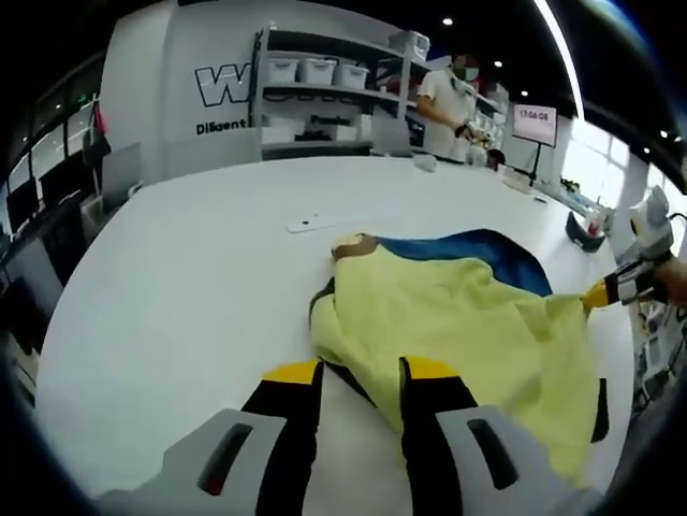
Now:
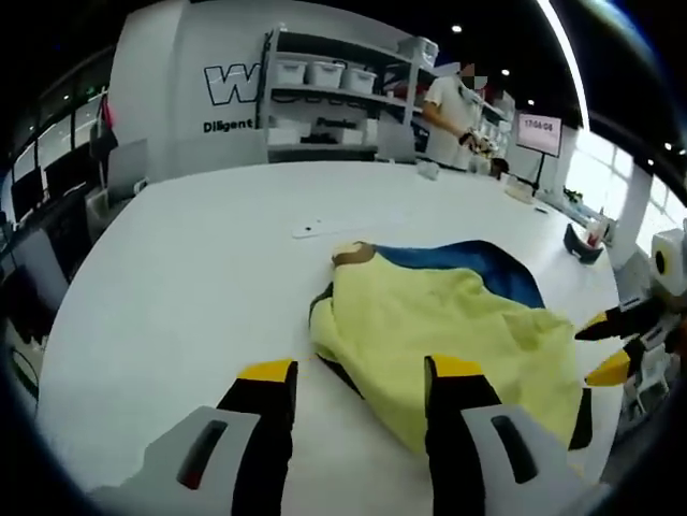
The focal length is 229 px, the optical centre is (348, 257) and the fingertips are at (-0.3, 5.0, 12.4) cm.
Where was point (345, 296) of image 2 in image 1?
[347, 290]
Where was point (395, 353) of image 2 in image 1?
[402, 348]
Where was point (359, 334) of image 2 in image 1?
[363, 331]
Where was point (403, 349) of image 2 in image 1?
[410, 345]
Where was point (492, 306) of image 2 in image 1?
[500, 297]
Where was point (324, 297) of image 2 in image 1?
[325, 293]
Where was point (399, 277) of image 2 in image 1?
[404, 269]
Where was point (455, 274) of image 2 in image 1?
[463, 264]
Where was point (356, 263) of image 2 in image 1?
[358, 256]
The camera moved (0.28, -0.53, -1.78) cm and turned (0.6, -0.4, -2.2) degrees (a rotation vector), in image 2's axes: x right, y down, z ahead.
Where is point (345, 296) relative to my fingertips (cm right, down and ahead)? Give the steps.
In image 1: (347, 290)
Lens distortion: small
Without the rotation = (347, 290) rotated by (-0.6, 0.4, 2.2) degrees = (347, 292)
Parallax in y = 292 - 296 = -4 px, too small to triangulate
Depth ≈ 21.0 cm
Right of the camera = (x - centre x) · depth / focal length = (345 - 348) · 21.0 / 229 = -0.3 cm
Down from the camera = (y - centre y) · depth / focal length = (296 - 257) · 21.0 / 229 = 3.6 cm
From the fingertips = (right, down, depth) - fingertips = (-0.3, 3.6, 21.0) - (-0.3, 5.0, 12.4) = (0.0, -1.4, 8.6) cm
Would closing now pinch that exact spot? no
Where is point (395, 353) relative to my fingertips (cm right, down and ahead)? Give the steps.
In image 1: (402, 348)
Lens distortion: small
Without the rotation = (402, 348) rotated by (-0.6, 0.4, 2.2) degrees = (400, 353)
Parallax in x = 400 - 395 = 5 px, too small to triangulate
Depth ≈ 18.6 cm
Right of the camera ≈ 4.2 cm
Down from the camera ≈ 8.4 cm
From the fingertips = (right, down, depth) - fingertips = (4.2, 8.4, 18.6) - (-0.3, 5.0, 12.4) = (4.5, 3.4, 6.2) cm
Would closing now pinch that exact spot? no
